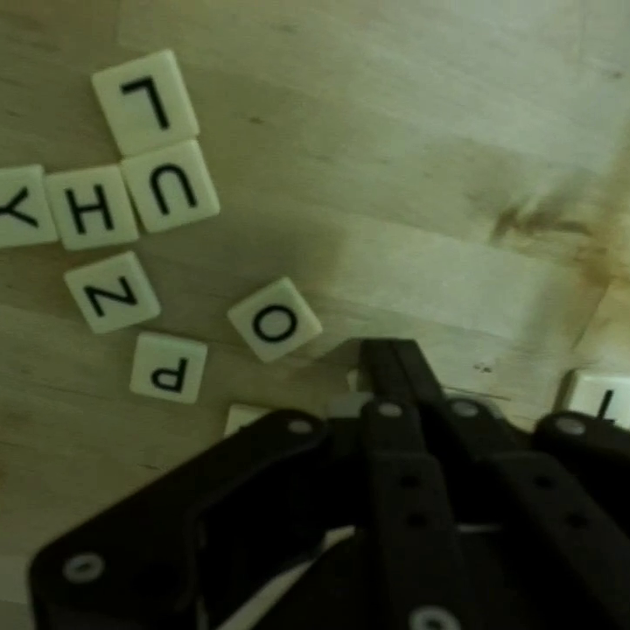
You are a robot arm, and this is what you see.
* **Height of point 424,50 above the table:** 0 mm.
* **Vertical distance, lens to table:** 150 mm.
